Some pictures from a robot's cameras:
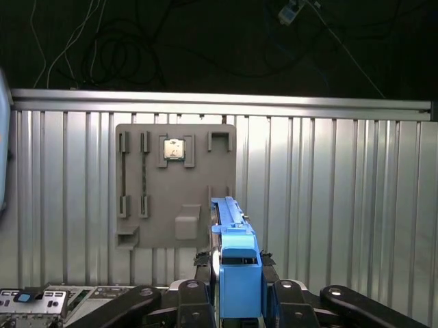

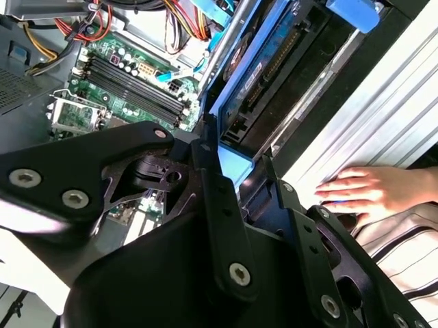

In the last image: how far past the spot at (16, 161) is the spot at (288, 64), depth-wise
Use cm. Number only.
6.2
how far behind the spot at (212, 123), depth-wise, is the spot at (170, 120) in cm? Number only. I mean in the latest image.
24.3
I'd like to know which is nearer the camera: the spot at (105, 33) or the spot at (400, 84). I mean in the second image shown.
spot at (105, 33)
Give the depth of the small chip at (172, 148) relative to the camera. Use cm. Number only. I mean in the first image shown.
45.9
